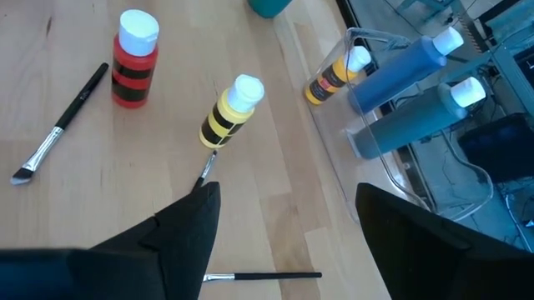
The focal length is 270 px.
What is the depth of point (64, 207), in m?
0.216
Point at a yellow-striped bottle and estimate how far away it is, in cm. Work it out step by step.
Position in the image: (232, 111)
Edges: (218, 100), (243, 122)
Span in the image = √((243 - 218)² + (122 - 100)²) = 33 px
Actual span ≈ 3.0 cm
Distance = focal length · actual span / span in the image = 270 · 3.0 / 33 = 24.5 cm
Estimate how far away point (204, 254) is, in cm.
8.8
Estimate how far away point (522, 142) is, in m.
2.117
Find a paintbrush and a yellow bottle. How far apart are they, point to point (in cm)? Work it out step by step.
Paintbrush: pixel (21, 178), depth ≈ 20.5 cm
Yellow bottle: pixel (330, 80), depth ≈ 36.4 cm
Offset across the image ≈ 29.7 cm
Depth offset = 36.4 - 20.5 = 15.9 cm
Distance = √(offset across the image² + depth offset²) = √(29.7² + 15.9²) = 33.7 cm
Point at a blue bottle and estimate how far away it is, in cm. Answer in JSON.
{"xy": [421, 59], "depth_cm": 35.2}
